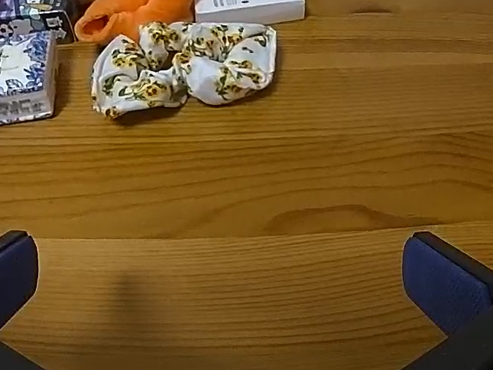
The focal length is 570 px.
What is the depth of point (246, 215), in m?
0.217
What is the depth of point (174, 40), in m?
0.266
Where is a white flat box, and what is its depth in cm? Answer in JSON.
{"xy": [251, 0], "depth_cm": 30.1}
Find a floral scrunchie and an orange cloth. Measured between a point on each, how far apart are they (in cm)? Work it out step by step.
Floral scrunchie: at (186, 65), depth: about 25.3 cm
Orange cloth: at (141, 8), depth: about 29.2 cm
Offset across the image: about 4.3 cm
Depth offset = 29.2 - 25.3 = 3.9 cm
Distance = sqrt(offset across the image^2 + depth offset^2) = sqrt(4.3^2 + 3.9^2) = 5.8 cm
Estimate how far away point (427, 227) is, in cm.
20.6
